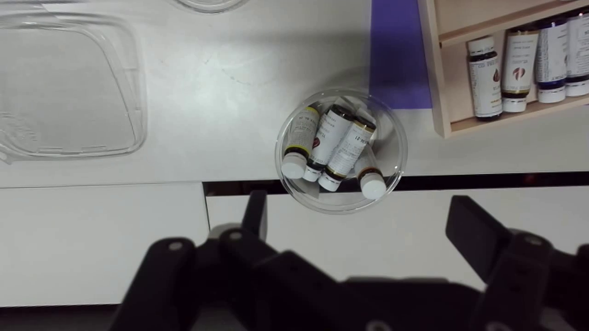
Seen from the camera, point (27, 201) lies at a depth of 0.409 m.
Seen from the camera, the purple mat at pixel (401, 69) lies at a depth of 0.343 m.
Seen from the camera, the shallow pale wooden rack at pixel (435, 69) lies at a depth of 0.316 m.
